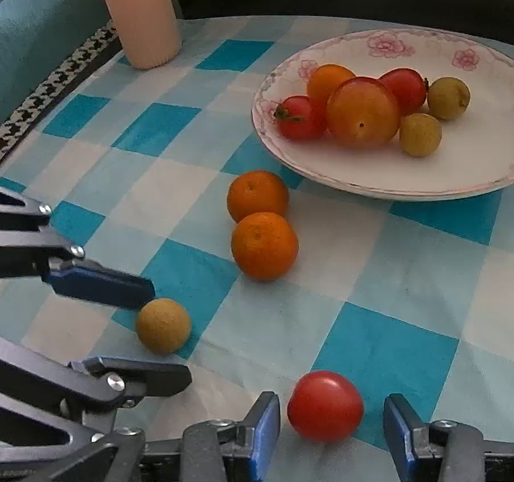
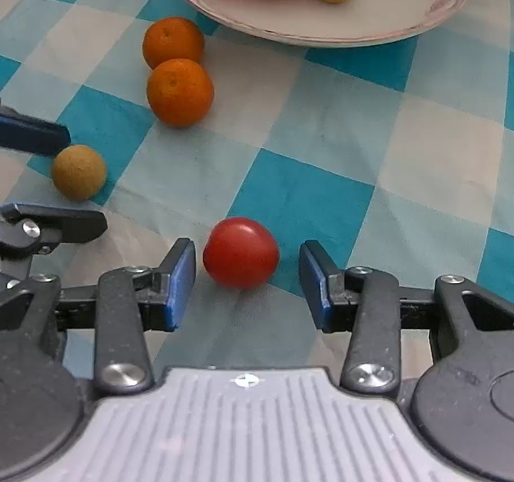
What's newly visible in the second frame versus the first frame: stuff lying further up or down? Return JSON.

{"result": "down"}

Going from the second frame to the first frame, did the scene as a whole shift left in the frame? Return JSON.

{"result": "no"}

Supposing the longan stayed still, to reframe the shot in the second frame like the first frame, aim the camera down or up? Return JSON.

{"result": "up"}

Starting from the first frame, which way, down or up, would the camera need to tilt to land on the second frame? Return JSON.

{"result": "down"}

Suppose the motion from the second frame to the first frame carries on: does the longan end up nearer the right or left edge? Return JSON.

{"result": "right"}

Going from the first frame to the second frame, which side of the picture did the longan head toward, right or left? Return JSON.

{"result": "left"}

